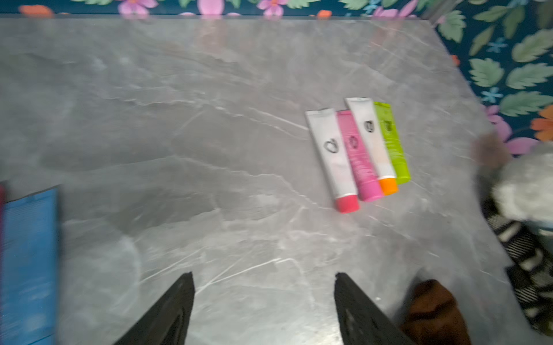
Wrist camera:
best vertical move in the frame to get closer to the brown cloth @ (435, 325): down
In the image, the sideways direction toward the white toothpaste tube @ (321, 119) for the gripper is right.
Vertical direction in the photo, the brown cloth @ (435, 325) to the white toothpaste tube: up.
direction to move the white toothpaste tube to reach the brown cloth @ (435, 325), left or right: right
